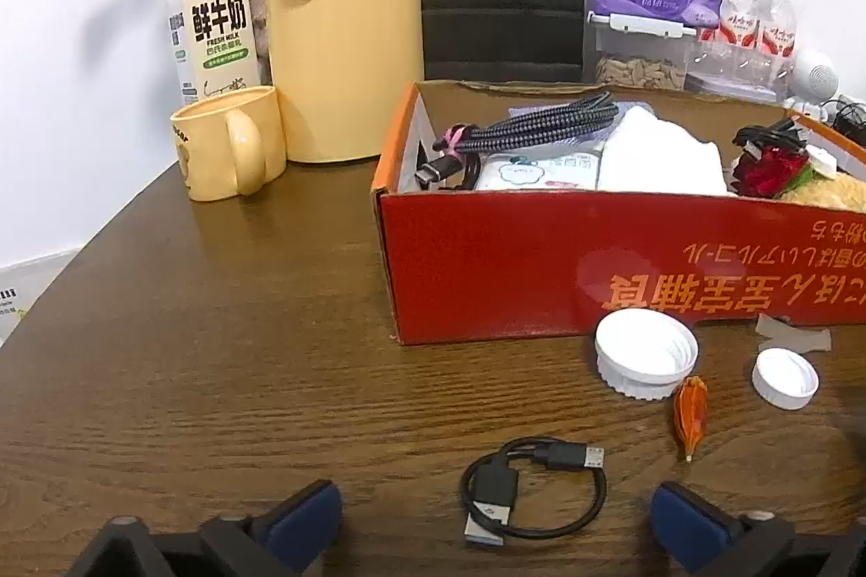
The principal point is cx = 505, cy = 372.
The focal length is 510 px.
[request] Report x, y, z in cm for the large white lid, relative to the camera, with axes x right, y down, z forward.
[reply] [5.7, -0.4, 19.3]
